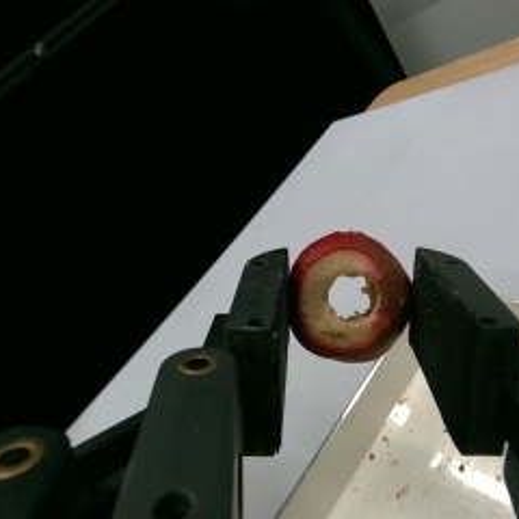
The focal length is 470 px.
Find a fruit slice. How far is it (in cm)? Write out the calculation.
Location: (353, 338)
Endpoints: (350, 232), (350, 360)
Apparent size = 360 - 232 = 128 px
Physical size ≈ 2.4 cm
Depth = focal length * physical size / apparent size = 470 * 2.4 / 128 = 8.8 cm
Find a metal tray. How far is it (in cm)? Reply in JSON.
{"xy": [390, 470], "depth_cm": 19.2}
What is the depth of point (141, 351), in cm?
48.2
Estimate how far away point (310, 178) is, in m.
0.519
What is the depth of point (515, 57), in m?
0.423
